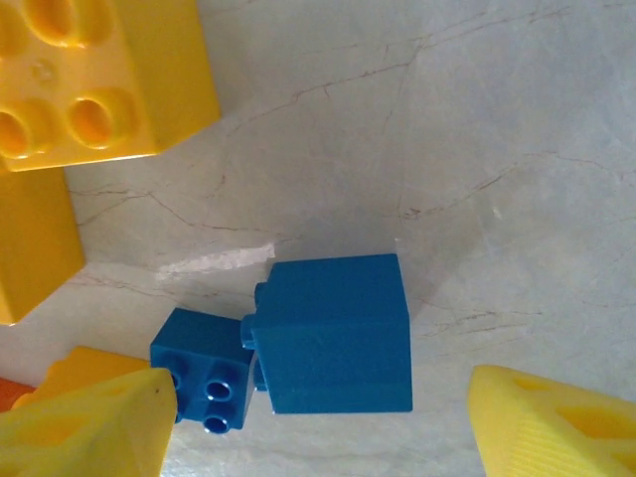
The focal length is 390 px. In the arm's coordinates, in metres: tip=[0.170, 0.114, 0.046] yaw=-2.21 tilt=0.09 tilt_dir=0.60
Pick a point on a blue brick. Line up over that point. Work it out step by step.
Blue brick: at (333, 333)
Going straight down, the gripper lands at: (321, 367)
Gap right in the picture ~ 0.002 m
Gap up in the picture ~ 0.010 m
Picture right, in the arm's axes = (cos(yaw), sin(yaw)) = (cos(-2.21), sin(-2.21)) = (-0.597, -0.803)
Picture up, in the arm's axes = (-sin(yaw), cos(yaw)) = (0.803, -0.597)
Move = gap right * picture right + gap up * picture up = 0.002 * (-0.597, -0.803) + 0.010 * (0.803, -0.597) = (0.007, -0.008) m
Goal = tip + move = (0.170, 0.114) + (0.007, -0.008) = (0.177, 0.106) m
Length of the move = sqrt(0.007**2 + (-0.008)**2) = 0.011 m
Already lined up (within 0.02 m)? 0.011 < 0.02, so yes
